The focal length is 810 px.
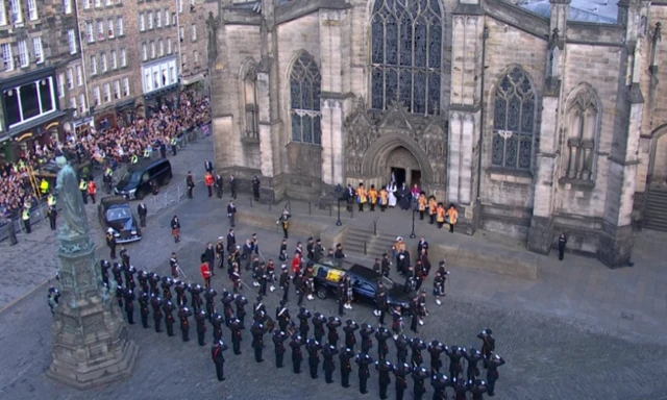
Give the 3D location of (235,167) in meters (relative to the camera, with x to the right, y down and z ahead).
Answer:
(-5.28, -1.76, 43.44)

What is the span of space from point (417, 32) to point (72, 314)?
64.8 feet

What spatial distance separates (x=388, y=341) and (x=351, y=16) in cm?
1612

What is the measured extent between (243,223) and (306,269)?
29.3 ft

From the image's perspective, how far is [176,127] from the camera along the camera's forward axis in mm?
56125

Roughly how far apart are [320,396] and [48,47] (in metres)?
34.8

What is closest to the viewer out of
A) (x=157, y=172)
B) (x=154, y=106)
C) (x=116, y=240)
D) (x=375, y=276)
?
(x=375, y=276)

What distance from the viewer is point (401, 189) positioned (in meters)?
39.4

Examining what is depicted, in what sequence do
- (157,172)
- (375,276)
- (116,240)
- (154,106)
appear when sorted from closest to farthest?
(375,276) < (116,240) < (157,172) < (154,106)

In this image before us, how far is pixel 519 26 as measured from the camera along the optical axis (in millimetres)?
34031

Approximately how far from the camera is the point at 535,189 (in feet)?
116

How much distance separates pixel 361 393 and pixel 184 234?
16.0 meters

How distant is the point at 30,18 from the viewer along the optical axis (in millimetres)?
49375

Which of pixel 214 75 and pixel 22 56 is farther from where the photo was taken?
pixel 22 56

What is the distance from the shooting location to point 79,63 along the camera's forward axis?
5469 cm

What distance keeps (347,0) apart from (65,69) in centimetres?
2407

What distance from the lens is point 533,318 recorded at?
30469 mm

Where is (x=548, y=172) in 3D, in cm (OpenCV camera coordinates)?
(921, -118, 3472)

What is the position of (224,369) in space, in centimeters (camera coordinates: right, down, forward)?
(-367, 571, 2733)

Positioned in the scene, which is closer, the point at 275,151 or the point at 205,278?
the point at 205,278

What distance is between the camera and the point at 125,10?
58375mm

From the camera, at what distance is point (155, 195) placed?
4419cm
